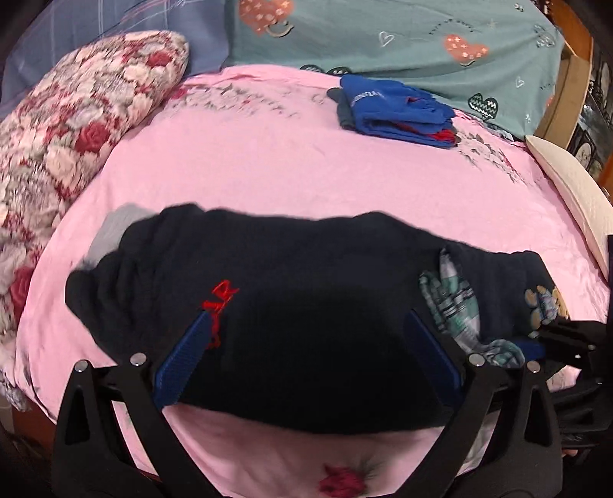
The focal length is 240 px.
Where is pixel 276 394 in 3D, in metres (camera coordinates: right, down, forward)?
(-0.017, 0.085, 0.115)

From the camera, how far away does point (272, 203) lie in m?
0.24

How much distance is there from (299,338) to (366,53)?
2.321 ft

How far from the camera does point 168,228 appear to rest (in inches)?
6.15

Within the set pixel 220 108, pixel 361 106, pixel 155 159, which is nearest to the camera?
pixel 155 159

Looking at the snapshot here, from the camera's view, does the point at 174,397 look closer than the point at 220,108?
Yes

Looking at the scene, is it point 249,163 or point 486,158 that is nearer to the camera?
point 249,163

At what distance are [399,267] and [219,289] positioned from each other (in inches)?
5.34

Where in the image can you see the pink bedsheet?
[267,168]

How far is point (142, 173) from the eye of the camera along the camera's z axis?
0.26 meters

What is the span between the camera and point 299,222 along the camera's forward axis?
19.8cm

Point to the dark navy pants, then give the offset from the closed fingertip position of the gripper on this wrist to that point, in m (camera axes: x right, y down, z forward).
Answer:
(291, 306), offset (-0.009, 0.005, 0.020)

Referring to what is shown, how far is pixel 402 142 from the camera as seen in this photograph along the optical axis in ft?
1.21

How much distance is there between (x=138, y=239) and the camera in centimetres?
13.7

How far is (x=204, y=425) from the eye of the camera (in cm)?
9.9

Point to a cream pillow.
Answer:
(574, 192)

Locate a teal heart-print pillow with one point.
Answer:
[402,35]

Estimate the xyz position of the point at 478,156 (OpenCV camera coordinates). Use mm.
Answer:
(395, -203, 408)

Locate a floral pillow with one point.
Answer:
[77,126]

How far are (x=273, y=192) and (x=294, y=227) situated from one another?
0.244 ft

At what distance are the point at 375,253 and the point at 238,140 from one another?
257mm

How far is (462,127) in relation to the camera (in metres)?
0.50

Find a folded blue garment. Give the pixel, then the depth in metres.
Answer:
(399, 110), 0.332 metres
